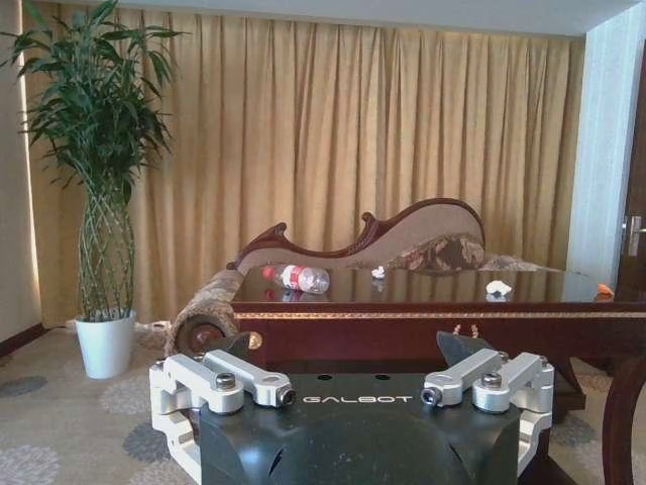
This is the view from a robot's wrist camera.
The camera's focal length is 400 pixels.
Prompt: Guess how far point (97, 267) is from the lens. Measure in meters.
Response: 2.30 m.

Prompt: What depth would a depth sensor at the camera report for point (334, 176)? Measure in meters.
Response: Point (334, 176) sits about 3.11 m away.

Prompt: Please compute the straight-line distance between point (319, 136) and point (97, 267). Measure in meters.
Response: Roughly 1.77 m in a straight line.

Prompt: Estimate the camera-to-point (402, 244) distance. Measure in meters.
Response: Maybe 2.57 m.

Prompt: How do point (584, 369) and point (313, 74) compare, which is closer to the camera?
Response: Point (584, 369) is nearer the lens.

